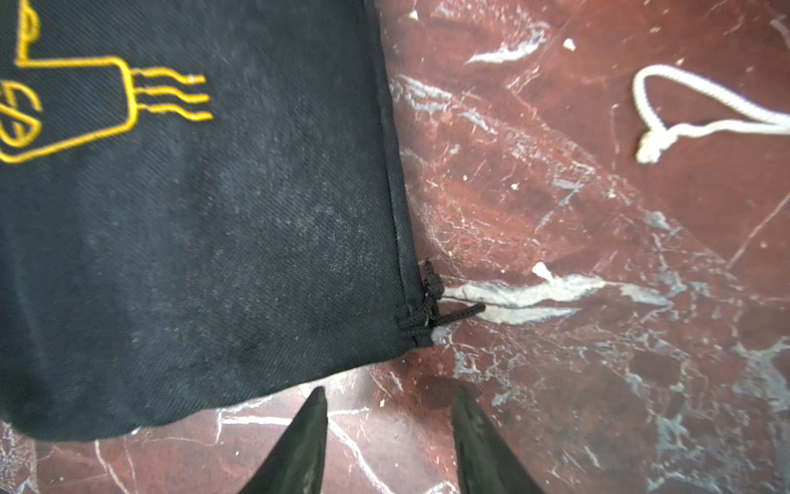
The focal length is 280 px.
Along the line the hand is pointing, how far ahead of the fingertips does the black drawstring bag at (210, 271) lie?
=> 0.015 metres
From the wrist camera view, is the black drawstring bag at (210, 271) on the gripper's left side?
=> yes
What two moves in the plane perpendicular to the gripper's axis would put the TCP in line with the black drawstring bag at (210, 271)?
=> 0.060 metres left, 0.039 metres up
